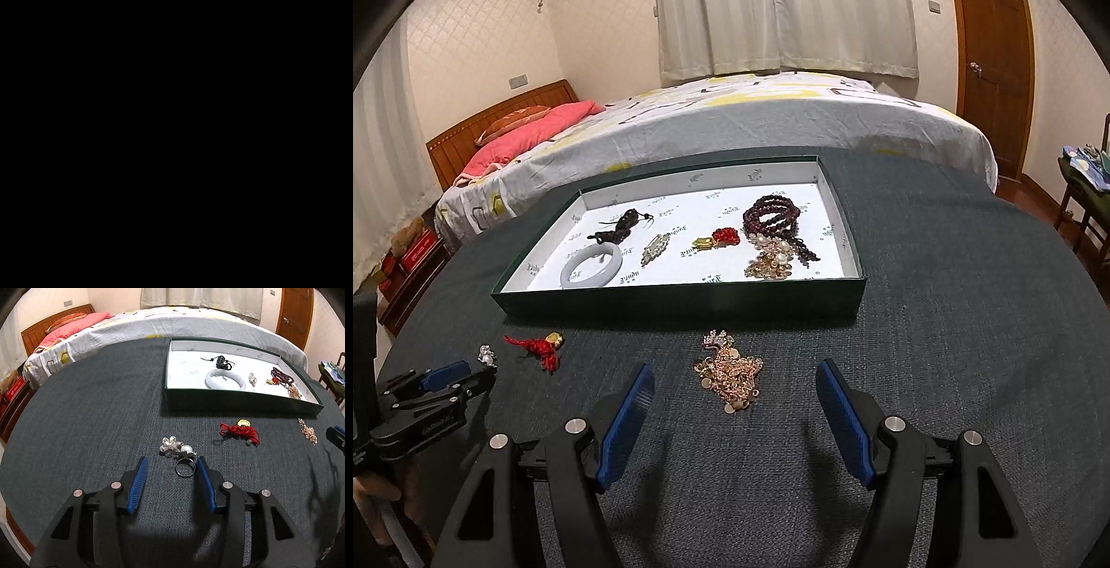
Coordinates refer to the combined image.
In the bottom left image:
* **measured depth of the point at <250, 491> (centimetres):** 10.6
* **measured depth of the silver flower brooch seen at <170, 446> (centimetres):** 13.1
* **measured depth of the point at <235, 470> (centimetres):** 12.1
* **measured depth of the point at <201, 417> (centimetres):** 16.3
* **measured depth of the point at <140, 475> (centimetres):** 9.3
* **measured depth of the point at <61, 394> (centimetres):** 21.7
